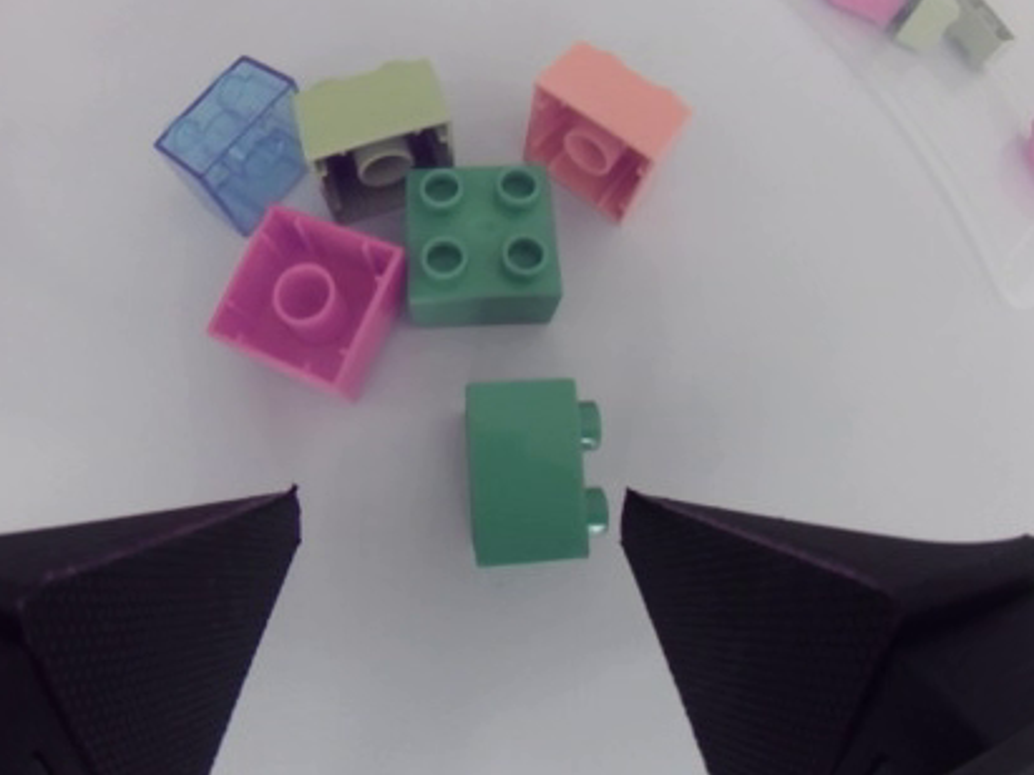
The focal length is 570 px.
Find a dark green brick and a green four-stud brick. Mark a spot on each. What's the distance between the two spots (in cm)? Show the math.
Dark green brick: at (529, 469), depth ≈ 9.6 cm
Green four-stud brick: at (484, 242), depth ≈ 11.6 cm
Offset in the image plane ≈ 4.3 cm
Depth offset = 11.6 - 9.6 = 2.0 cm
Distance = √(offset in the image plane² + depth offset²) = √(4.3² + 2.0²) = 4.7 cm
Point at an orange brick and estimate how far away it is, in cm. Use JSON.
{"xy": [605, 129], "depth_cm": 11.1}
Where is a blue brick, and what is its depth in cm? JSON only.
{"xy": [230, 139], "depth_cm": 11.3}
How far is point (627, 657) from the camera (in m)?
0.114
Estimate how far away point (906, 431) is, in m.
0.125
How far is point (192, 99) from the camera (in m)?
0.149
